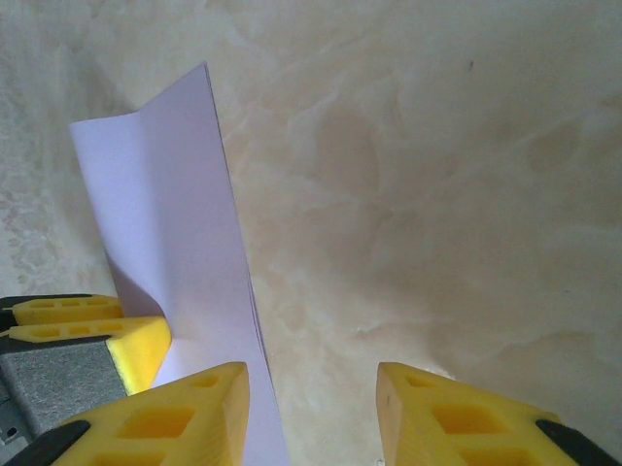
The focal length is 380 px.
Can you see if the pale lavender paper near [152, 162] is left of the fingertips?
yep
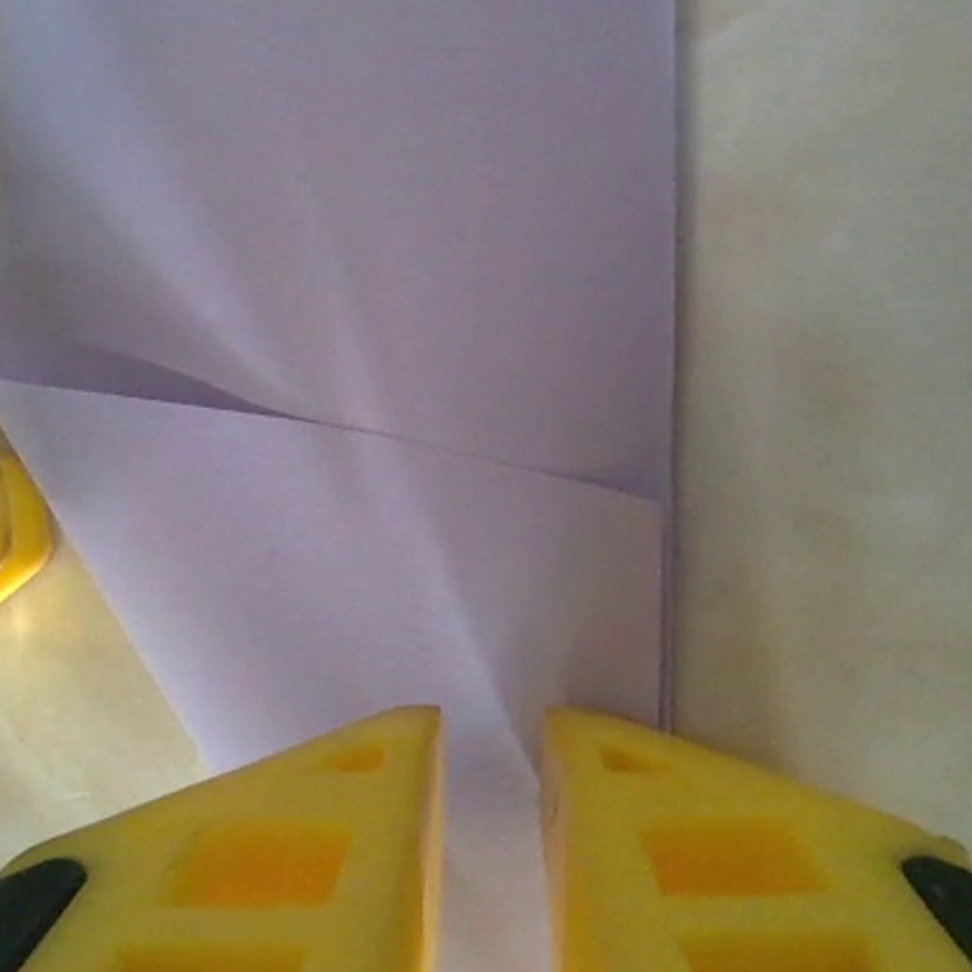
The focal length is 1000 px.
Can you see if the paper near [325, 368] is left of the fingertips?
yep
